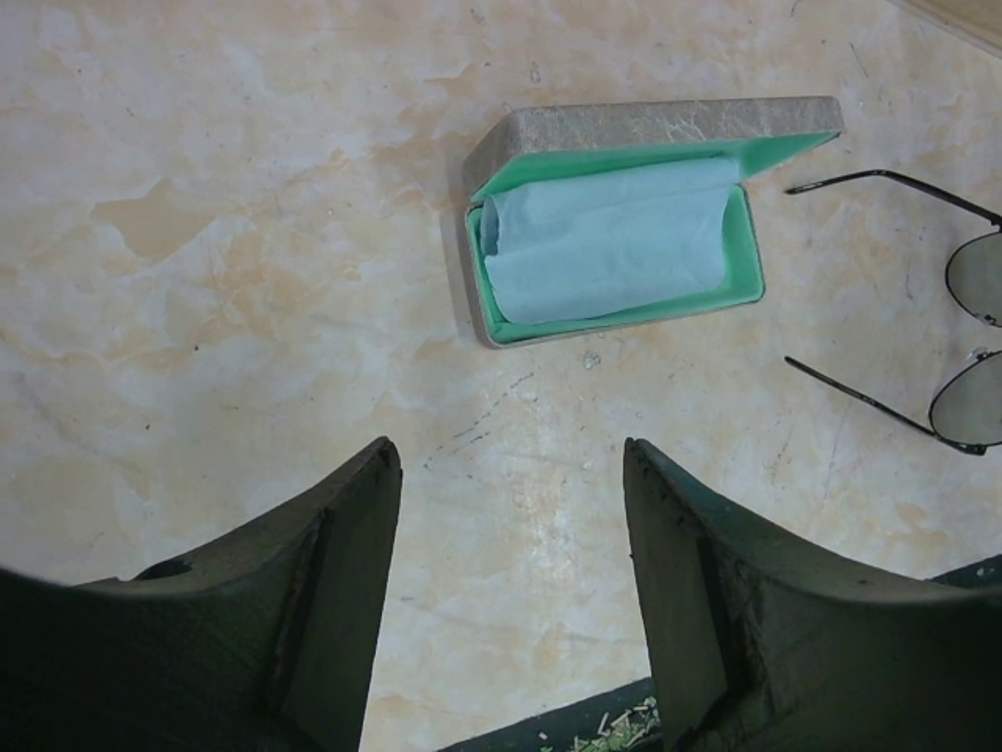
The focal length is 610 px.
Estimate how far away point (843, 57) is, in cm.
37.7
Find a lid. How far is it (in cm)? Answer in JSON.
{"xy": [580, 140], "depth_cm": 21.6}
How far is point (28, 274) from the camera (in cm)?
22.8
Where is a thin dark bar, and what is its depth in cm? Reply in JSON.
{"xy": [941, 195], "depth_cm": 40.0}
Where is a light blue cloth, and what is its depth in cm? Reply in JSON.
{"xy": [589, 246], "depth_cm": 30.2}
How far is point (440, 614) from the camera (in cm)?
27.5
